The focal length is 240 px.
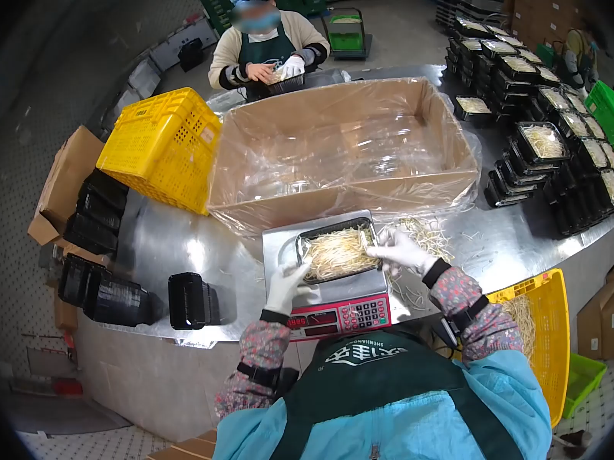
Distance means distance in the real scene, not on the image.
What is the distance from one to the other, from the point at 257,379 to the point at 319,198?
1.372ft

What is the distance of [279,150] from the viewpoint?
847 millimetres

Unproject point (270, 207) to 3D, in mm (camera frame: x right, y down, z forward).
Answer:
(-94, -58, 599)

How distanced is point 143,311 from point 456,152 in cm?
121.3

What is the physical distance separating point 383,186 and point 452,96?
754 mm

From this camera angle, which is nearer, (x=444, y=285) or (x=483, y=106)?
(x=444, y=285)

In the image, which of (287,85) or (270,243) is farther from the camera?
(287,85)

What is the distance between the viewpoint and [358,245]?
50.4 cm

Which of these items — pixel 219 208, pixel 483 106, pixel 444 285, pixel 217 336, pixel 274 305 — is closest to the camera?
pixel 444 285

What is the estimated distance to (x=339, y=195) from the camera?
1.814 ft

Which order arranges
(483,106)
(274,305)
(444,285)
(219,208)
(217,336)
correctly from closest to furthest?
1. (444,285)
2. (274,305)
3. (219,208)
4. (483,106)
5. (217,336)

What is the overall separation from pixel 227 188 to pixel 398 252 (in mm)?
538

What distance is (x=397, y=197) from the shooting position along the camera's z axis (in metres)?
0.576

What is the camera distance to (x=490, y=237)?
579mm

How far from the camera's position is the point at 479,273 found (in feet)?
1.837

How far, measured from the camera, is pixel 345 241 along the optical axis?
512mm

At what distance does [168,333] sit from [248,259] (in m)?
0.447

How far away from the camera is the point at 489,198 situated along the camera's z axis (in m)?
0.618

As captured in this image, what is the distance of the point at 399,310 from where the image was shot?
1.921ft

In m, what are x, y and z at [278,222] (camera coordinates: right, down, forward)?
(-0.078, -0.022, 0.653)

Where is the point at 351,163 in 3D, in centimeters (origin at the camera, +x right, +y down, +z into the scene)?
(14.6, -22.2, 75.4)

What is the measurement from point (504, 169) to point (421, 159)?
0.299 meters

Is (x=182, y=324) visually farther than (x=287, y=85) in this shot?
No
